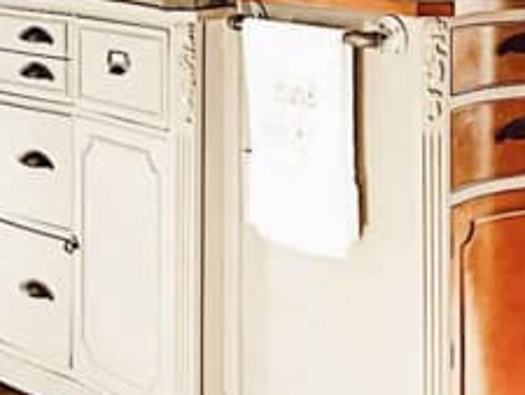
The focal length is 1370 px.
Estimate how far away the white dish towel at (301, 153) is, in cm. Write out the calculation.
Edges: (300, 22), (305, 255)
True span ≈ 38.7 cm
Span in pixels = √((305 - 300)² + (255 - 22)²) = 233 px
Depth = focal length × true span / span in pixels = 1370 × 38.7 / 233 = 227.5 cm
